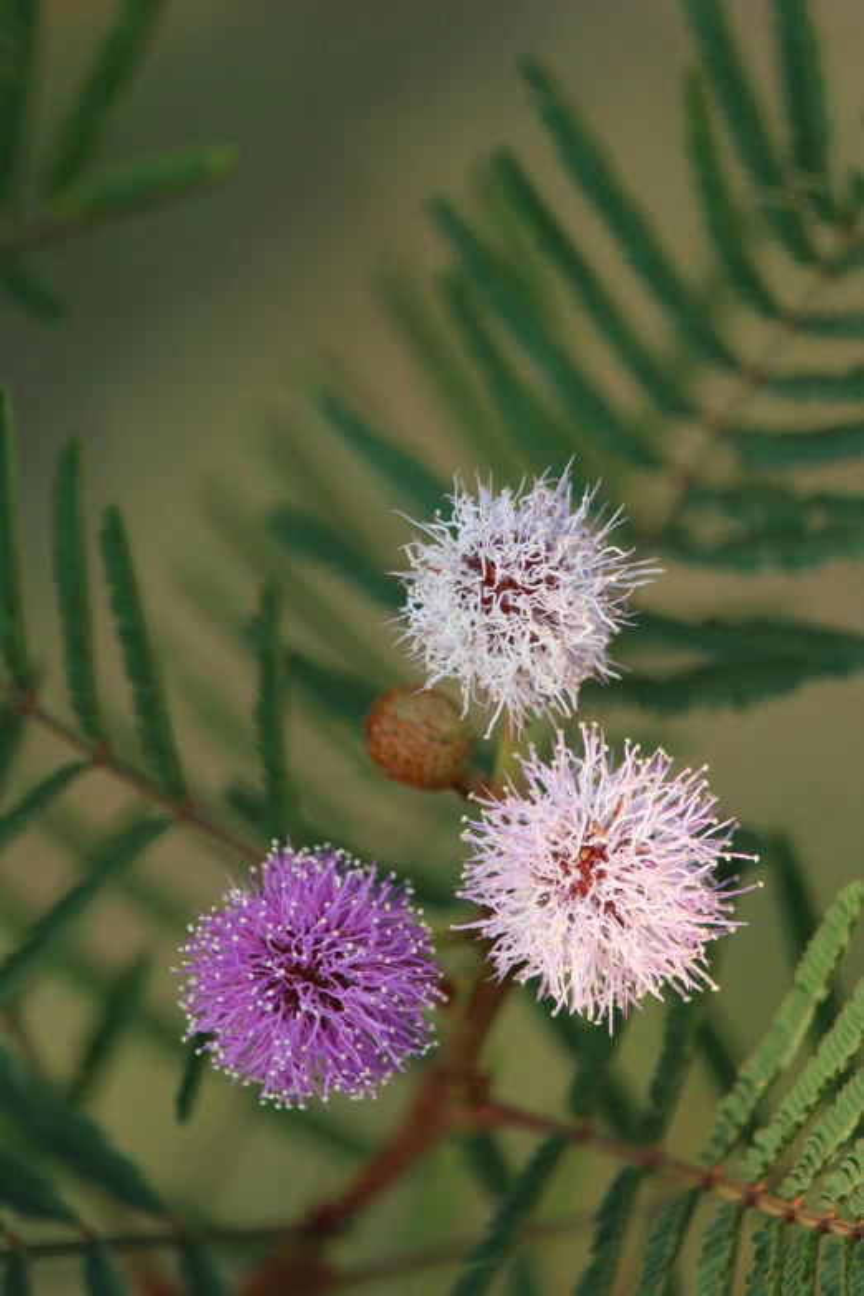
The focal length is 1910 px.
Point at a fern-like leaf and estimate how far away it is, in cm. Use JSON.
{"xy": [73, 593], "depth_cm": 14.9}
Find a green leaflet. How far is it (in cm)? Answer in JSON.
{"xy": [623, 216], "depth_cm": 16.7}
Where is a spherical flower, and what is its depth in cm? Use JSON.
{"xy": [603, 878], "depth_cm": 13.3}
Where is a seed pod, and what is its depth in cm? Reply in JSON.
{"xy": [417, 739], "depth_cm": 13.7}
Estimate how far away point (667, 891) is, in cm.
13.3
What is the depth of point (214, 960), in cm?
13.5
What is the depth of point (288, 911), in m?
0.135
